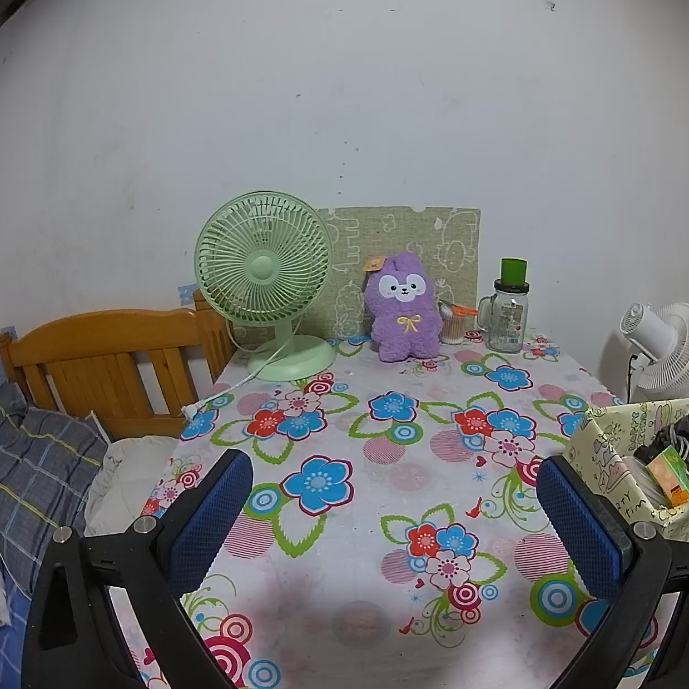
Query: Someone faces the lens and wants the purple plush toy. Starting from the green desk fan, which way should they reach, their right or left?
1: right
2: left
Result: 2
Query: If tape were laid horizontally from the left edge of the picture, which would it reach only using more tape, the purple plush toy or the green desk fan?
1: the purple plush toy
2: the green desk fan
Result: 1
